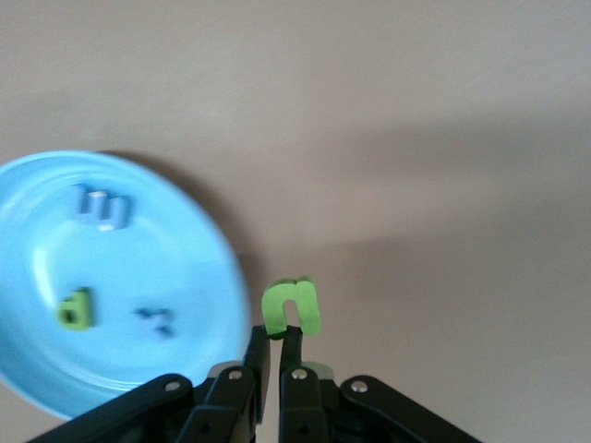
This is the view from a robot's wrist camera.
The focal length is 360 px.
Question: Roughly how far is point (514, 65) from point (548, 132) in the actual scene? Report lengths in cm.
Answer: 4.3

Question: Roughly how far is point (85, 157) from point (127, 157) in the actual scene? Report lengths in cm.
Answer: 2.9

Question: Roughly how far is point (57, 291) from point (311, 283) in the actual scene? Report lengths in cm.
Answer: 20.8

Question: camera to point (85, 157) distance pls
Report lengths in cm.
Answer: 20.1

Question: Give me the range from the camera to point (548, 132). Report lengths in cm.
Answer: 20.3

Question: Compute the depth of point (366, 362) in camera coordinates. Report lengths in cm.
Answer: 25.3

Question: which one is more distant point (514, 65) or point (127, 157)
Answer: point (127, 157)

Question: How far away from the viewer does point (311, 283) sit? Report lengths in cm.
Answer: 15.2

